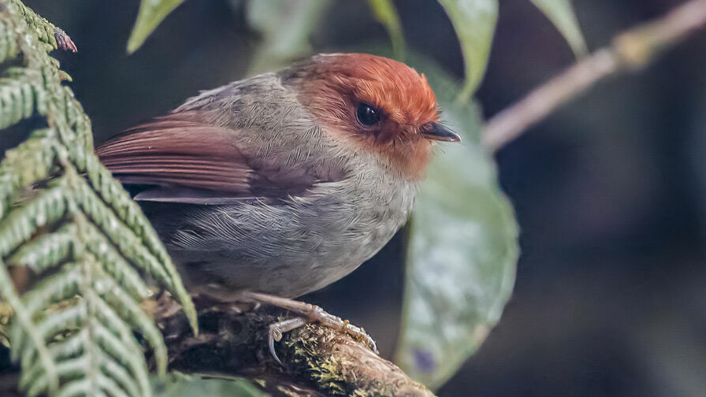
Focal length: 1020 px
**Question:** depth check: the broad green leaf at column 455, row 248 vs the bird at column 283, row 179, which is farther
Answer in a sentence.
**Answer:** The broad green leaf sits farther back.

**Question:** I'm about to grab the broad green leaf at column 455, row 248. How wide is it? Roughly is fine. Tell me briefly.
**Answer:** Looks like 3cm.

